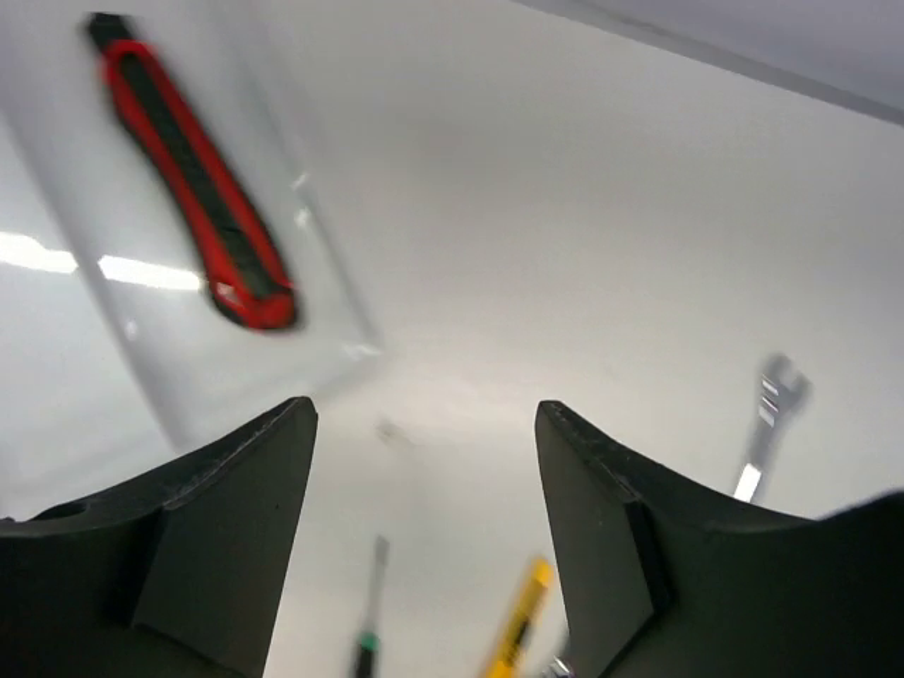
In the frame, the red-and-black utility knife @ x=252, y=290 relative to the wrench @ x=783, y=396 is on the left.
The sideways direction that takes the gripper away from the thin screwdriver @ x=369, y=641 is right.
toward the wrench @ x=783, y=396, the camera-relative depth direction for the red-and-black utility knife @ x=252, y=290: farther
The wrench @ x=783, y=396 is the target; the vertical direction the thin screwdriver @ x=369, y=641 needs to travel in the image is up.
